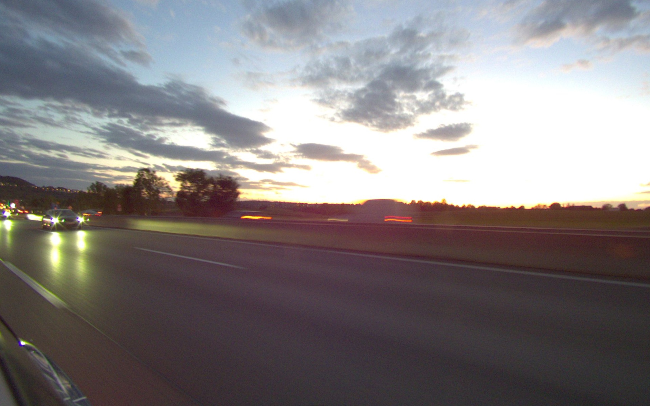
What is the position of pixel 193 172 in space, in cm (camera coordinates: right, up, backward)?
(-2460, 553, -6550)

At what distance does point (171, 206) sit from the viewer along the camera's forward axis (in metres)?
76.3

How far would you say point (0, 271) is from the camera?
804 centimetres

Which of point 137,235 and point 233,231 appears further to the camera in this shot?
point 137,235

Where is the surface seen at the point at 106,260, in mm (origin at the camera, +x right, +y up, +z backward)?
(-6204, -1643, -9822)

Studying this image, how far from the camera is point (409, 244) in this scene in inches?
396

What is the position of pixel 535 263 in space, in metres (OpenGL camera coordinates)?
(4.98, -1.38, -7.81)

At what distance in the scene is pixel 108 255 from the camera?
10.7 m

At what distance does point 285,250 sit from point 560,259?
25.1 feet

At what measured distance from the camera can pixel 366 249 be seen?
35.5 feet

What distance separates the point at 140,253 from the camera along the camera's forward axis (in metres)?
11.2

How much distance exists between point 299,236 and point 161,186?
67918 mm

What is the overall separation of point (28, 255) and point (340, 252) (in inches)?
402

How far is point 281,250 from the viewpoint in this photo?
1143 centimetres

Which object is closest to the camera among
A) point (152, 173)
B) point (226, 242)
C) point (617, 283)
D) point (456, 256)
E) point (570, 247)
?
point (617, 283)

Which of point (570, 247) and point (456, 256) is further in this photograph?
point (456, 256)

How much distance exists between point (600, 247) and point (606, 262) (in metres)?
0.32

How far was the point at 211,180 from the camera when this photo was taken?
6468 centimetres

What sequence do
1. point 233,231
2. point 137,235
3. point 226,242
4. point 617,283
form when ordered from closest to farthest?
point 617,283 < point 226,242 < point 233,231 < point 137,235

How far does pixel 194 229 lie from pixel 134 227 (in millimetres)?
7966

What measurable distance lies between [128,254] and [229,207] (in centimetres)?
4606

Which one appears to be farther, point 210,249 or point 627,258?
point 210,249

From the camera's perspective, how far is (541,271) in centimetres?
748
